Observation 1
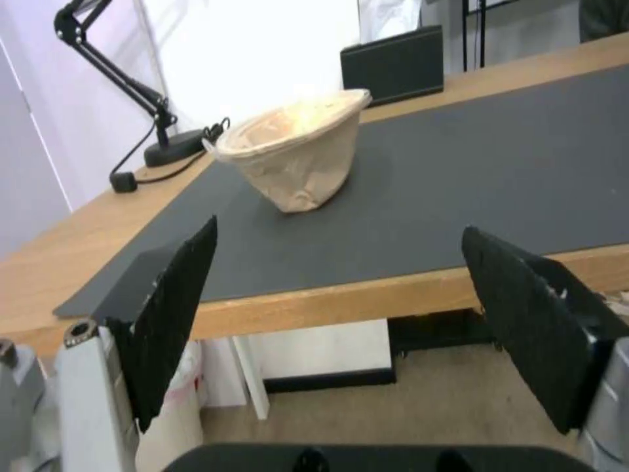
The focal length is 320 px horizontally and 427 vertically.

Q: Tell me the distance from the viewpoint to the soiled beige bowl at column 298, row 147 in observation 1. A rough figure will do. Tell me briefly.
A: Approximately 273 mm.
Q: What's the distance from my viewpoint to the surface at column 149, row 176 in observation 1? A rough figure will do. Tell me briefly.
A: Looks like 630 mm.
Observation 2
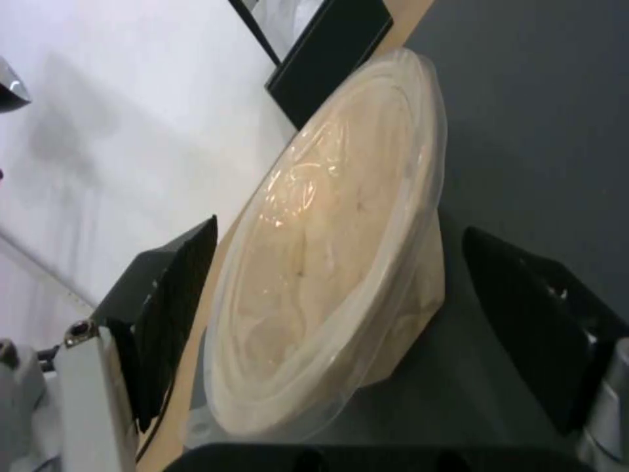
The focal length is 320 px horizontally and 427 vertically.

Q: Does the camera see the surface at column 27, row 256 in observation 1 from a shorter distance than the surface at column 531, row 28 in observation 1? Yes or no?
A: Yes.
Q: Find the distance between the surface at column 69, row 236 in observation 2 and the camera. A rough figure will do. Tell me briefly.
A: Estimated at 633 mm.
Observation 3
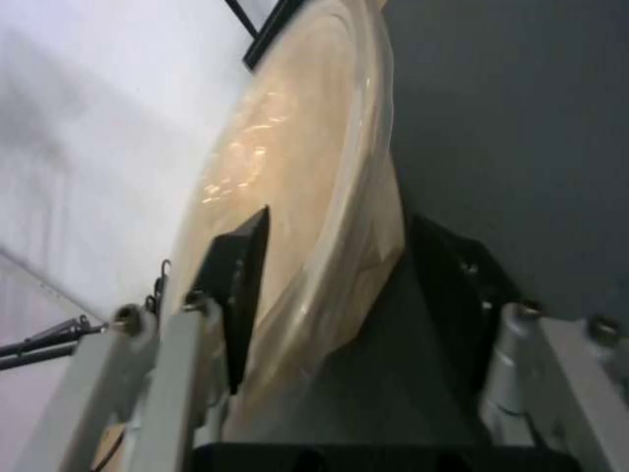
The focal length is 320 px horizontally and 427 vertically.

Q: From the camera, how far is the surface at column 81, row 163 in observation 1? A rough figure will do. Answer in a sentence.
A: That's 929 mm.
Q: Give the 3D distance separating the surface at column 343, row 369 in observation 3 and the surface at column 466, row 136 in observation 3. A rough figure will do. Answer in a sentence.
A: I'd say 106 mm.
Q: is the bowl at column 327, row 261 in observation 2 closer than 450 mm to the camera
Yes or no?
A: Yes.
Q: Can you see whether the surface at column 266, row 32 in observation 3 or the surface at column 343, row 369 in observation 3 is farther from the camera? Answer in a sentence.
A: The surface at column 266, row 32 in observation 3 is deeper.
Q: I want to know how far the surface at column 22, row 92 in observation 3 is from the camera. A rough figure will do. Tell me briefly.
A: 542 mm.
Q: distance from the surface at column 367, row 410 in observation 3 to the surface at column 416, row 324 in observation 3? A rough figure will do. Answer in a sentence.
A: It comes to 33 mm.
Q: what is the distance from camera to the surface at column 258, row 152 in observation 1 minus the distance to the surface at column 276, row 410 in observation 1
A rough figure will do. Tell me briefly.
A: Around -922 mm, I think.
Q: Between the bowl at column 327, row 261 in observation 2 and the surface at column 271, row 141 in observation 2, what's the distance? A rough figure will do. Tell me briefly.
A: About 491 mm, straight-line.
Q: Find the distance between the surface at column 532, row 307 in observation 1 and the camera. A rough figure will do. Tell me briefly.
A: Around 89 mm.
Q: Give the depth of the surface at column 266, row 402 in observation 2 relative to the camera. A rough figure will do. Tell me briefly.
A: Approximately 101 mm.
